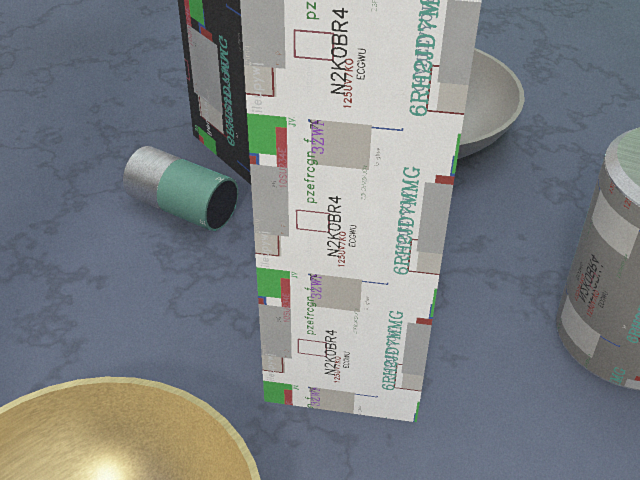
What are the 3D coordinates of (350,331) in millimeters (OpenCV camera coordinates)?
(13, 38, 331)

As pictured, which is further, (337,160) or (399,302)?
(399,302)

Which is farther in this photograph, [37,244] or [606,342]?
[37,244]

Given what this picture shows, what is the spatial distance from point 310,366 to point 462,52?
16.5 cm

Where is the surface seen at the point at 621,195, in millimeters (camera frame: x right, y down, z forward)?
(125, -18, 327)

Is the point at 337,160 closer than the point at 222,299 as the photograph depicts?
Yes

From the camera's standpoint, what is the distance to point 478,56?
559 mm

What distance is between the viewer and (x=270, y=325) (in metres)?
0.337

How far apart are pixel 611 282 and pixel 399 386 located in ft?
0.343

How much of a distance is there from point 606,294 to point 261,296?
0.155 meters

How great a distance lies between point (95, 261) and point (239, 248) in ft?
0.266

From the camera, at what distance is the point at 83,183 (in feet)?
1.636

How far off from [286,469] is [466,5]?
0.214 m

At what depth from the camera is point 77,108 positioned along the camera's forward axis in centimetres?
56.4

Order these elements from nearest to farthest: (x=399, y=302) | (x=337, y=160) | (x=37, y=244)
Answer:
(x=337, y=160) → (x=399, y=302) → (x=37, y=244)

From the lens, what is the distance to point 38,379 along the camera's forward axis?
0.383 metres

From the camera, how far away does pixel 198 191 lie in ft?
1.463

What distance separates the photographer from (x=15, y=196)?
48.8cm

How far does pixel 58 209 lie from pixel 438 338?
0.242 metres

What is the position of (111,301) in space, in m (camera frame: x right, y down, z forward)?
(-0.112, 0.033, 0.422)

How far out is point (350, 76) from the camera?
252 millimetres

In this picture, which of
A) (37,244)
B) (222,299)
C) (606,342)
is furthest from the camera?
(37,244)

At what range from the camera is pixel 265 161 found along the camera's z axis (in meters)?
0.279
